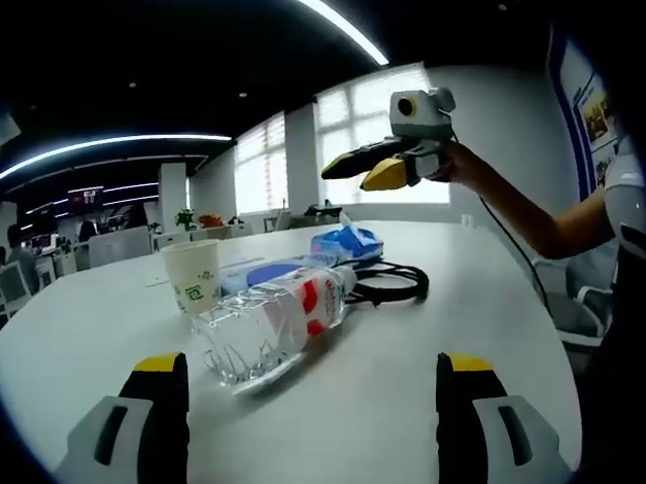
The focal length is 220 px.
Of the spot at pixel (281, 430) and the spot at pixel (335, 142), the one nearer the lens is the spot at pixel (281, 430).
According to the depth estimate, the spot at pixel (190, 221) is 320.9 centimetres from the camera.
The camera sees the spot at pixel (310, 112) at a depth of 306.3 centimetres.
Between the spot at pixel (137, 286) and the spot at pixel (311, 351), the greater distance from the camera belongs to the spot at pixel (137, 286).
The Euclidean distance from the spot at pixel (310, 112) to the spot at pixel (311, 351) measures 362.7 centimetres.
